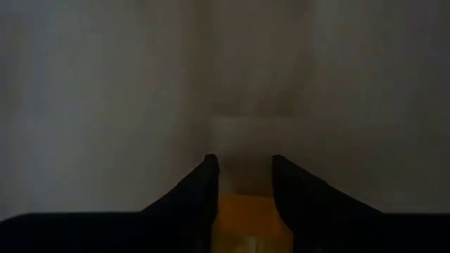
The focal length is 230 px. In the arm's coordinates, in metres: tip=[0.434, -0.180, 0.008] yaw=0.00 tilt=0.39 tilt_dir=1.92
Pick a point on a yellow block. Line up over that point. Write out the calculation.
Yellow block: pixel (242, 218)
Where the gripper would land: (248, 167)
Error right in the image ≈ -0.003 m
Error up in the image ≈ -0.025 m
Image right, in the arm's axes = (cos(yaw), sin(yaw)) = (cos(0.00), sin(0.00)) = (1.000, 0.000)
Image up, in the arm's axes = (-sin(yaw), cos(yaw)) = (0.000, 1.000)
Move = error right × image right + error up × image up = -0.003 × (1.000, 0.000) + (-0.025) × (0.000, 1.000) = (-0.003, -0.025) m
Goal = tip + move = (0.434, -0.180) + (-0.003, -0.025) = (0.431, -0.205) m
Length of the move = √((-0.003)² + (-0.025)²) = 0.025 m
Lined up already (within 0.02 m)? 0.025 ≥ 0.02, so no
